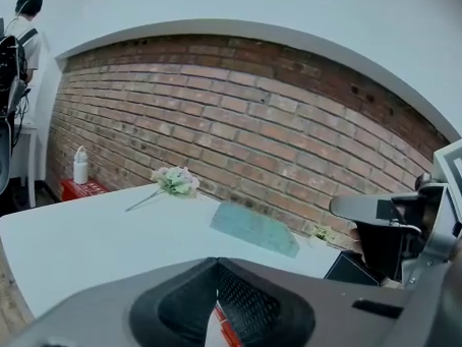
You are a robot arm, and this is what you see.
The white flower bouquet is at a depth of 20.2 inches.
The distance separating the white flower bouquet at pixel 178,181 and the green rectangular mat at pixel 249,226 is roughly 10.8 inches.
